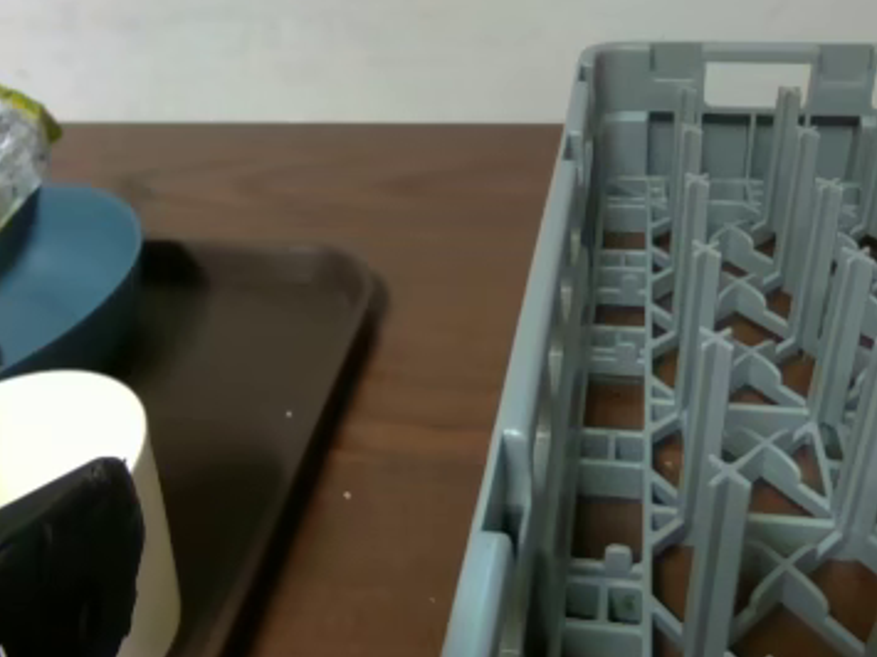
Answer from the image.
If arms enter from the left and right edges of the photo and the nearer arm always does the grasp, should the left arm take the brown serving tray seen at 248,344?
Yes.
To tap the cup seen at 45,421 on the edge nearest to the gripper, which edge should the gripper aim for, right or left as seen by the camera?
Right.
